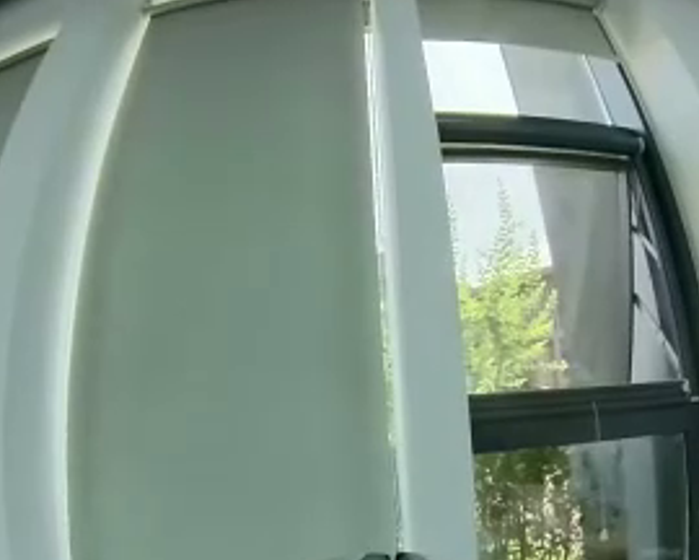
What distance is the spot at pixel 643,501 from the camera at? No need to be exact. I'd estimate 100 cm.
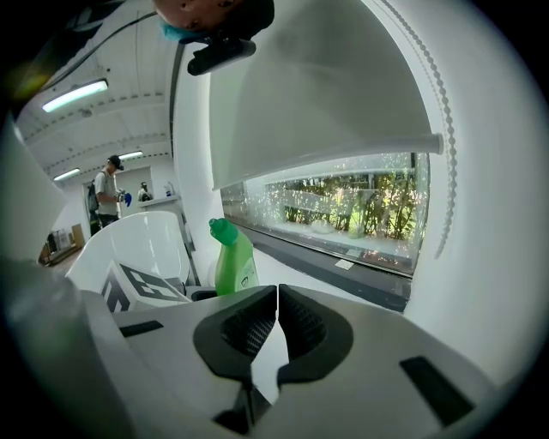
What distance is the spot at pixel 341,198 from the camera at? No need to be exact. I'd estimate 51 cm.
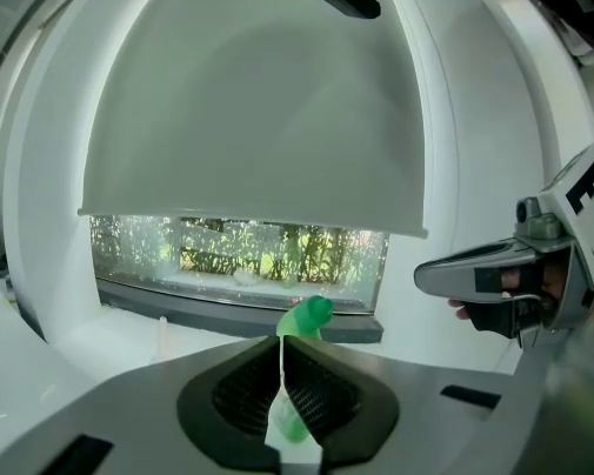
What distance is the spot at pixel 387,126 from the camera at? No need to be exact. I'd estimate 28 cm.
